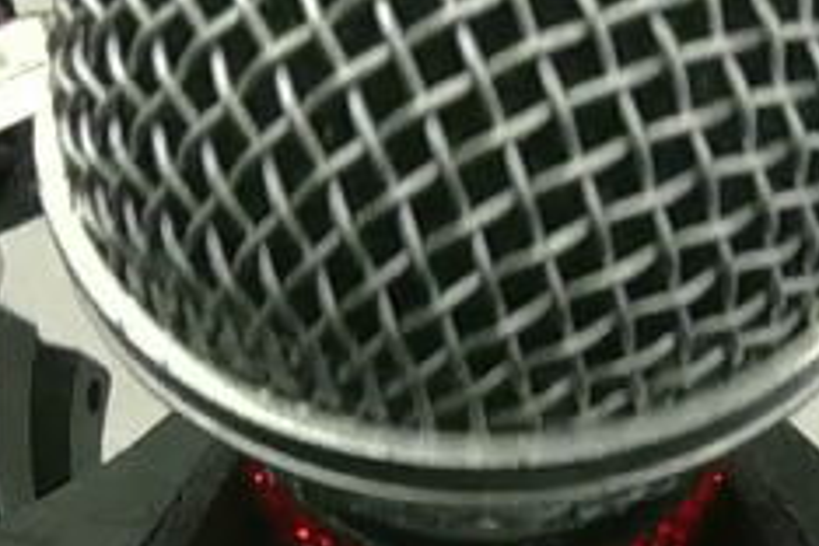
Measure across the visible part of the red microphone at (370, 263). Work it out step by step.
Actual span ~ 4.8 cm
Edges: (48, 111), (744, 440)
Span in the image = sqrt((744 - 48)**2 + (440 - 111)**2) = 770 px
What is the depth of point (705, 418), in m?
0.08
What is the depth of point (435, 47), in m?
0.08
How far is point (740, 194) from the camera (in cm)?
7.9
